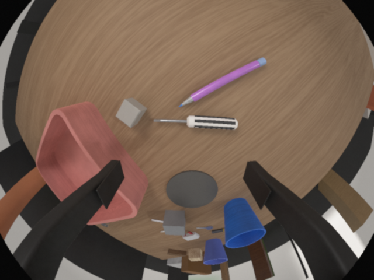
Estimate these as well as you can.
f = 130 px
The z-distance from the camera to the coaster at (x=192, y=189) is 23 cm.
Subtracting the depth of the cup at (x=240, y=224) from that of the bin at (x=77, y=168) gives 5 cm.
When the block at (x=174, y=222) and the screwdriver at (x=205, y=122) are compared by camera distance, the farther is the block.
Looking through the camera, the marker at (x=224, y=80) is about 15 cm away.
In this image, the spot at (x=188, y=199) is behind the spot at (x=227, y=18) by roughly 11 cm.
The spot at (x=79, y=236) is at a depth of 32 cm.
In this image, the depth of the spot at (x=121, y=18) is roughly 12 cm.
